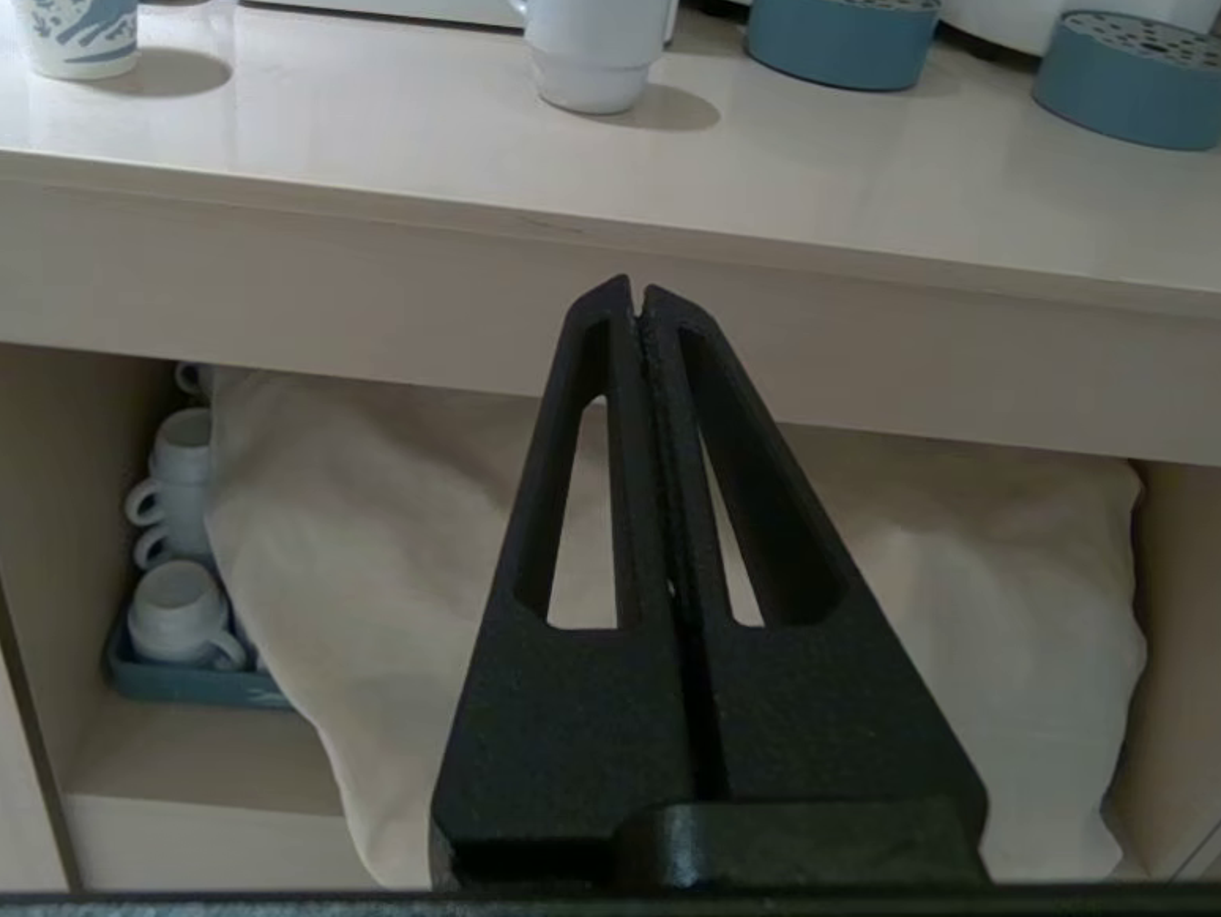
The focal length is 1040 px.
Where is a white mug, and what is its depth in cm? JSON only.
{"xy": [179, 611], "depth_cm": 76.3}
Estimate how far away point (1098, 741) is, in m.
0.77
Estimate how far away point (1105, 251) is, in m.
0.49
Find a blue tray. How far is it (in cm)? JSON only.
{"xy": [144, 682], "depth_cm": 77.5}
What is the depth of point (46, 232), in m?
0.46
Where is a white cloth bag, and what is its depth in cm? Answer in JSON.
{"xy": [368, 469], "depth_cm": 74.9}
